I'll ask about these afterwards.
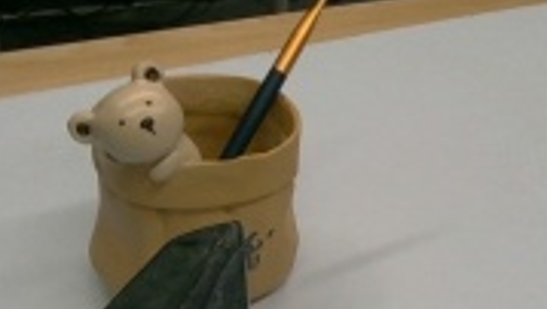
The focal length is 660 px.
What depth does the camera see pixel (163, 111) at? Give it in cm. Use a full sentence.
As far as I can tell, pixel (163, 111) is 22.5 centimetres from the camera.

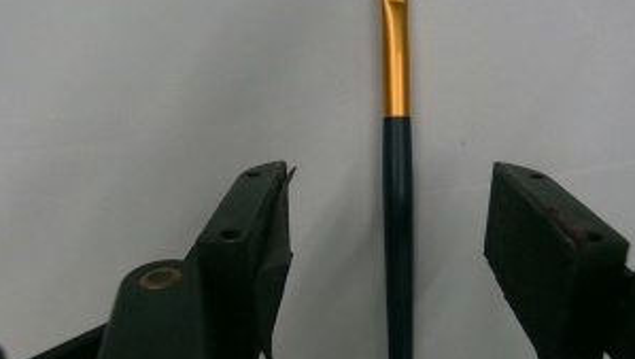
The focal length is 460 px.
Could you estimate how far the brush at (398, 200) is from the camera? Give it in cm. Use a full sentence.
The distance between the lens and the brush at (398, 200) is 12.2 centimetres.

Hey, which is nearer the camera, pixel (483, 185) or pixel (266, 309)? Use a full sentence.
In this photo, of pixel (483, 185) and pixel (266, 309), the one closer to the camera is pixel (266, 309).

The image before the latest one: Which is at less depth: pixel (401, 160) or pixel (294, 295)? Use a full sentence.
The nearer to the camera, of pixel (401, 160) and pixel (294, 295), is pixel (294, 295).

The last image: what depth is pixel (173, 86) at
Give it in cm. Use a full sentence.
The camera's distance to pixel (173, 86) comes out to 13.2 centimetres.

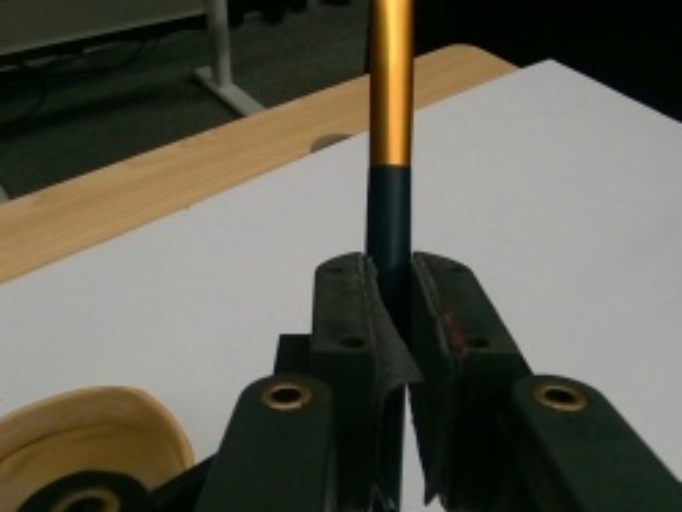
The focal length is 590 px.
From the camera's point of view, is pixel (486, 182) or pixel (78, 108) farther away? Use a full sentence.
From the camera's viewpoint, the farther of pixel (78, 108) and pixel (486, 182) is pixel (78, 108).

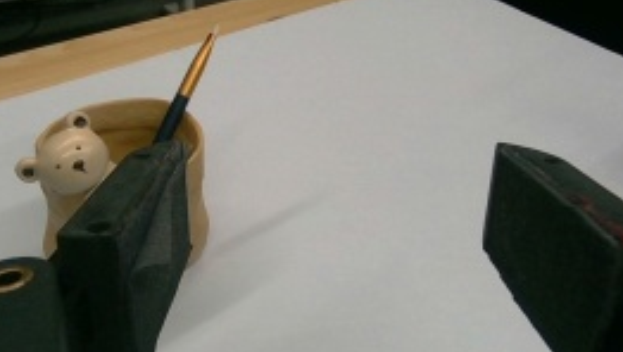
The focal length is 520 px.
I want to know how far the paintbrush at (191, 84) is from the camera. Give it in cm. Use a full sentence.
The paintbrush at (191, 84) has a depth from the camera of 25.6 centimetres.

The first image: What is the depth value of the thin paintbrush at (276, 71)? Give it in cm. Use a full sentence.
The camera is separated from the thin paintbrush at (276, 71) by 27.7 centimetres.

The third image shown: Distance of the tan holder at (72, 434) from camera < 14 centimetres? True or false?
false

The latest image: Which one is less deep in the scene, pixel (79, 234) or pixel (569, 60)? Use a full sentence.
Between pixel (79, 234) and pixel (569, 60), the one more in the foreground is pixel (79, 234).

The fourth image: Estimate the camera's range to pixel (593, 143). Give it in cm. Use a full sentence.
In camera coordinates, pixel (593, 143) has a depth of 42.8 centimetres.

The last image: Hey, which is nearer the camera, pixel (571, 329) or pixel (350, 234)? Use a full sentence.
Looking at pixel (571, 329) and pixel (350, 234), what sits nearer the lens is pixel (571, 329).

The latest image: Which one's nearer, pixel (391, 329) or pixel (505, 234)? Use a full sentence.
Between pixel (391, 329) and pixel (505, 234), the one closer to the camera is pixel (505, 234).

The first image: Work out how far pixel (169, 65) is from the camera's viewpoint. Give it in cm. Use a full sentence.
Measured from the camera, pixel (169, 65) is 51.0 centimetres away.

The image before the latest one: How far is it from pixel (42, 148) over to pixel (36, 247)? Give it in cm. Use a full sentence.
Pixel (42, 148) and pixel (36, 247) sit about 135.1 centimetres from each other.

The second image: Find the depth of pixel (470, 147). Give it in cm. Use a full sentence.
The depth of pixel (470, 147) is 12.6 centimetres.

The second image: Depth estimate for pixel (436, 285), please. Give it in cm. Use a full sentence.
The camera is separated from pixel (436, 285) by 12.6 centimetres.

